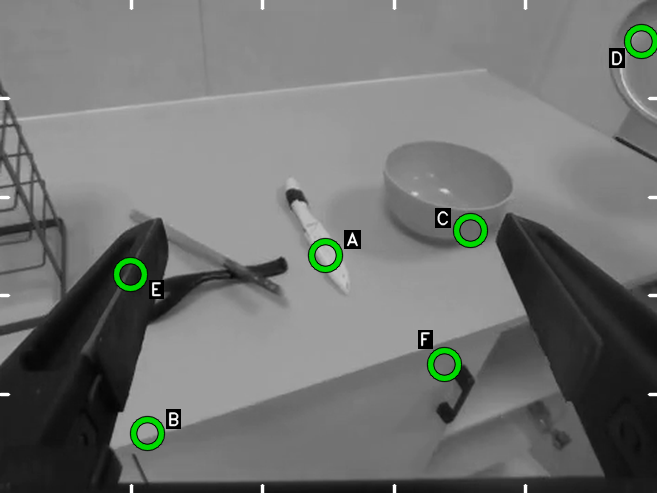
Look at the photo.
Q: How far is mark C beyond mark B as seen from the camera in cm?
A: 17.8 centimetres.
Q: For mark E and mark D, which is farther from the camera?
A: Mark D.
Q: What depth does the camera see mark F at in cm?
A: 50.8 centimetres.
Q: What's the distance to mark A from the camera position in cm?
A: 49.6 centimetres.
